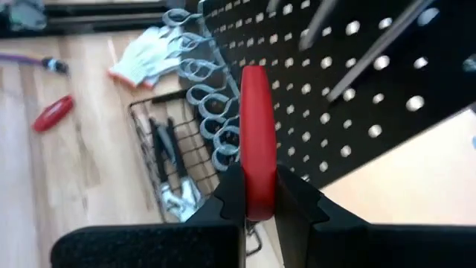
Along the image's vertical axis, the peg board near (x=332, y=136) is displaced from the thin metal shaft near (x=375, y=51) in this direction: down.
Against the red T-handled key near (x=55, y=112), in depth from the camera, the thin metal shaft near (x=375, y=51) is closer.
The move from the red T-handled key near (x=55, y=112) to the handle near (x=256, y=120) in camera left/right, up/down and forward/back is 31 centimeters right, 3 centimeters down and 29 centimeters back.
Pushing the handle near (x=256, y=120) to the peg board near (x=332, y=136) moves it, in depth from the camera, farther
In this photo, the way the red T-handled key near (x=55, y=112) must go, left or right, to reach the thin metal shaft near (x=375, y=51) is right.
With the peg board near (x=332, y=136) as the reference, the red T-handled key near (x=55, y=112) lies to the left in the picture.
